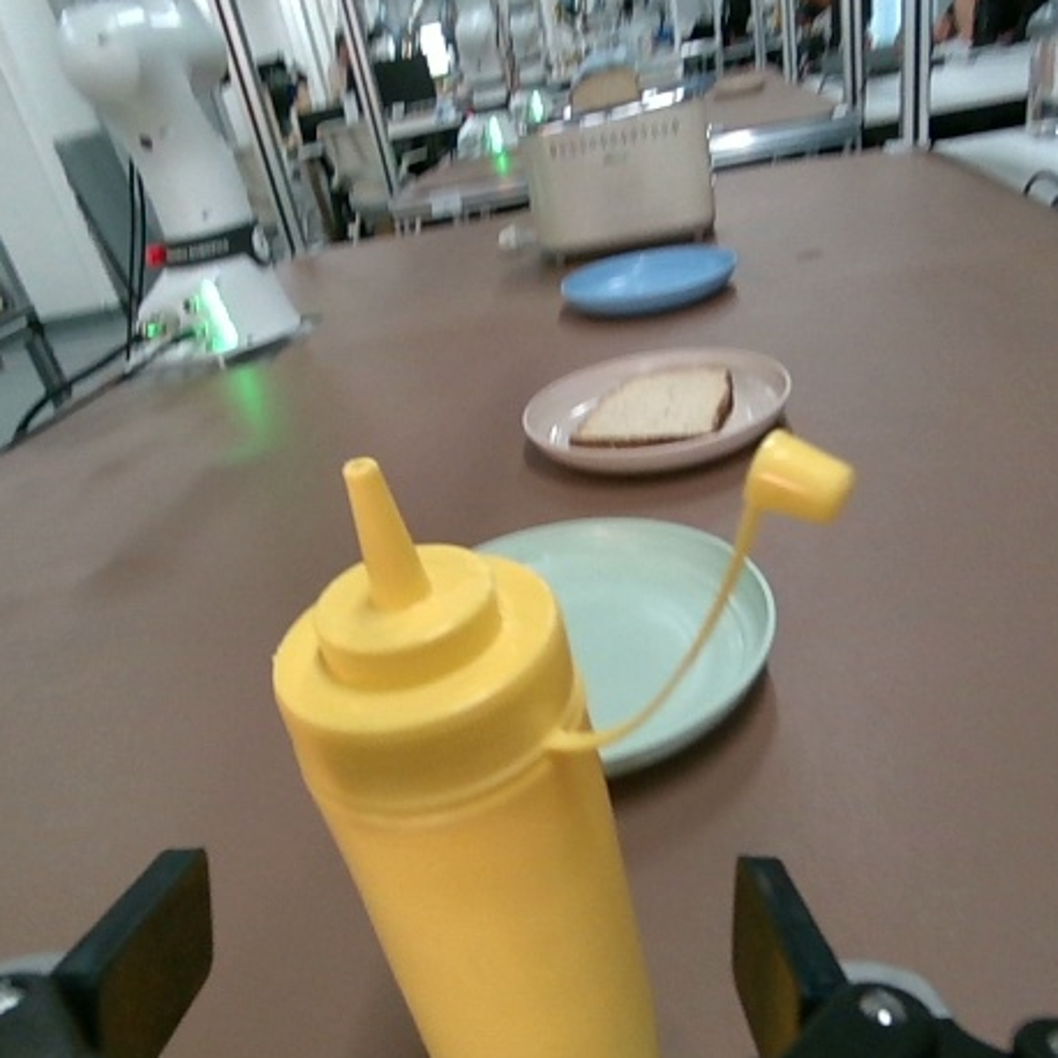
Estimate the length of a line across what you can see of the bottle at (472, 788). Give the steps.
Actual size ≈ 5.7 cm
Opposite edges: (333, 833), (594, 749)
Size in the image = √((594 - 333)² + (833 - 749)²) = 274 px
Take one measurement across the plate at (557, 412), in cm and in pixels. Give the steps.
Actual size ≈ 19.3 cm
Opposite edges: (526, 430), (789, 392)
Size in the image = √((789 - 526)² + (430 - 392)²) = 266 px
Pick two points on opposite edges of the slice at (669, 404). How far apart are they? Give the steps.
Actual size ≈ 10.8 cm
Opposite edges: (586, 417), (730, 396)
Size in the image = √((730 - 586)² + (417 - 396)²) = 146 px
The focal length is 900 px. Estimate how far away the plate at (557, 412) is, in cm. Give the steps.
Depth = focal length · actual size / size in the image = 900 · 19.3 / 266 = 65.3 cm
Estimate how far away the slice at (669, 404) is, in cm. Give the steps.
Depth = focal length · actual size / size in the image = 900 · 10.8 / 146 = 66.6 cm
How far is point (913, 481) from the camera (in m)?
0.54
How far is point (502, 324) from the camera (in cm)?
101.5
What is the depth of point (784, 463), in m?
0.12
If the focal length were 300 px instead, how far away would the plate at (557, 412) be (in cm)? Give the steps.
Depth = focal length · actual size / size in the image = 300 · 19.3 / 266 = 21.8 cm
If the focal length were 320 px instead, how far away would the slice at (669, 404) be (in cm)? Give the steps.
Depth = focal length · actual size / size in the image = 320 · 10.8 / 146 = 23.7 cm
